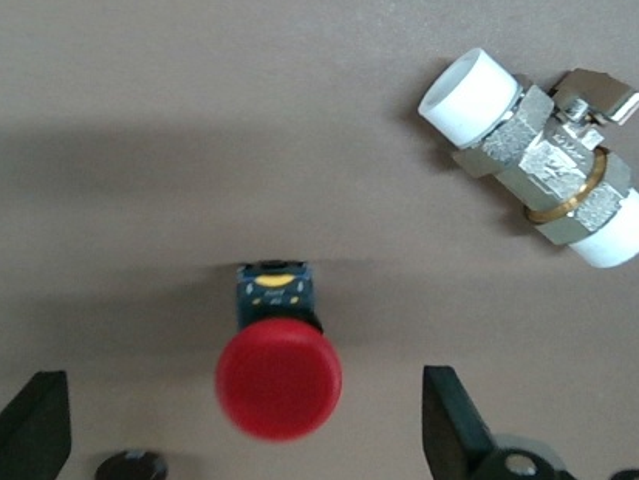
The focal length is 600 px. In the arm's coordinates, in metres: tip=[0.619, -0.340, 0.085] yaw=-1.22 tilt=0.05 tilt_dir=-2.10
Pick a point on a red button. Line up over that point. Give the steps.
Red button: pixel (277, 378)
Spot straight below the gripper: (250, 357)
Gap right in the picture ~ 0.008 m
Gap up in the picture ~ -0.007 m
Picture right, in the arm's axes = (cos(yaw), sin(yaw)) = (cos(-1.22), sin(-1.22)) = (0.344, -0.939)
Picture up, in the arm's axes = (-sin(yaw), cos(yaw)) = (0.939, 0.344)
Move = gap right * picture right + gap up * picture up = 0.008 * (0.344, -0.939) + (-0.007) * (0.939, 0.344) = (-0.004, -0.010) m
New position = tip + move = (0.619, -0.340) + (-0.004, -0.010) = (0.615, -0.350) m
Length of the move = sqrt((-0.004)**2 + (-0.010)**2) = 0.011 m
Lined up before the move (within 0.02 m)? 0.011 < 0.02, so yes
